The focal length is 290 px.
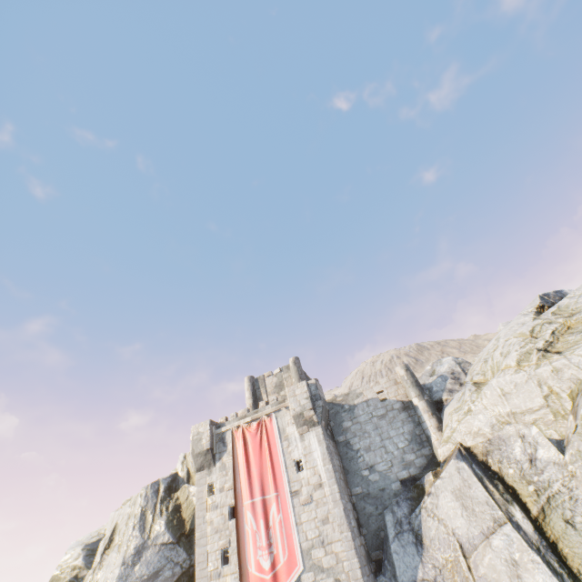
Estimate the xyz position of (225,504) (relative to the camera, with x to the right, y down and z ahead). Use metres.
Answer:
(-3.94, 12.76, 17.41)

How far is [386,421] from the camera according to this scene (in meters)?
19.4

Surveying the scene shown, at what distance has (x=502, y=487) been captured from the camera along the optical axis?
1313cm

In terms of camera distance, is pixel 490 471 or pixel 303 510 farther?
pixel 303 510

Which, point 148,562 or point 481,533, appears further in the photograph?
point 148,562

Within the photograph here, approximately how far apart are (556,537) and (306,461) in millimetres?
11010

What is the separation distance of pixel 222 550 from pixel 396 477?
35.0 ft

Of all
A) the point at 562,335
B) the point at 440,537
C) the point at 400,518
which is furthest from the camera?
the point at 400,518

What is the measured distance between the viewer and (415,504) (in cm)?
1599

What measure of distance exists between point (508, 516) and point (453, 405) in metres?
6.11

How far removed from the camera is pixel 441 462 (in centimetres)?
1650

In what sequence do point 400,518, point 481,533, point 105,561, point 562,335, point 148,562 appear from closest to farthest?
point 481,533, point 562,335, point 400,518, point 148,562, point 105,561

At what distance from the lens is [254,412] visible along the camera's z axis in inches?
793

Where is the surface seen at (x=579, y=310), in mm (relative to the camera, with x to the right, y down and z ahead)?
(15332, 1038, 15453)

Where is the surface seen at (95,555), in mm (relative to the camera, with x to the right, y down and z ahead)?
(-15121, 20383, 22453)

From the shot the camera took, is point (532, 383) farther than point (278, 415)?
No

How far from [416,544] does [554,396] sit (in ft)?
32.1

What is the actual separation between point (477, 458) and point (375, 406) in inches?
255

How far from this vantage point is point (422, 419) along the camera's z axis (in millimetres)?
18250

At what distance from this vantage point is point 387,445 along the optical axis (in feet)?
60.9

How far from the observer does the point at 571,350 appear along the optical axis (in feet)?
43.3

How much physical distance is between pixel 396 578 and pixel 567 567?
284 inches

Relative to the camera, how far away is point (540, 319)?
16703 millimetres
